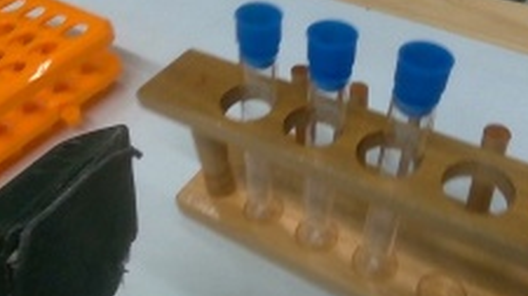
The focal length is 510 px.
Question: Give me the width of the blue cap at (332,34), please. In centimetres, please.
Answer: 1.4 cm

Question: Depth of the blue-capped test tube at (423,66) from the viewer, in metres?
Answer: 0.145 m

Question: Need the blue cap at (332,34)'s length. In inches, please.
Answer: 0.9 in

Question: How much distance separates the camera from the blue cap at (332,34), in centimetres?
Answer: 15.9 cm

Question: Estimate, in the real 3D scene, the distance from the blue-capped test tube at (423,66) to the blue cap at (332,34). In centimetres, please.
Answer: 3.1 cm

